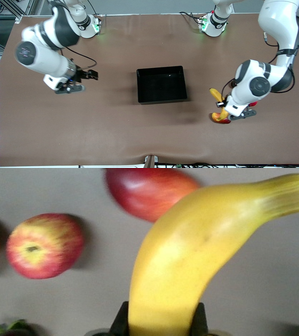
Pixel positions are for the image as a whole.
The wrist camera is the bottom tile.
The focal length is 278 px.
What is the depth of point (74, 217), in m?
0.342
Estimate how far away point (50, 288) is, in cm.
36.2
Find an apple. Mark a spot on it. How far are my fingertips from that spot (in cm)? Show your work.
Where the fingertips would meet: pixel (162, 327), depth ≈ 16.4 cm
Apple: pixel (43, 245), depth ≈ 28.4 cm
Ahead = object depth - fingertip depth = 28.4 - 16.4 = 12.0 cm
Right of the fingertips ≈ -12.9 cm
Down from the fingertips ≈ -3.9 cm
Distance = √(ahead² + right² + down²) = √(12.0² + (-12.9)² + (-3.9)²) = 18.0 cm
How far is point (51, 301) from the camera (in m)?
0.365
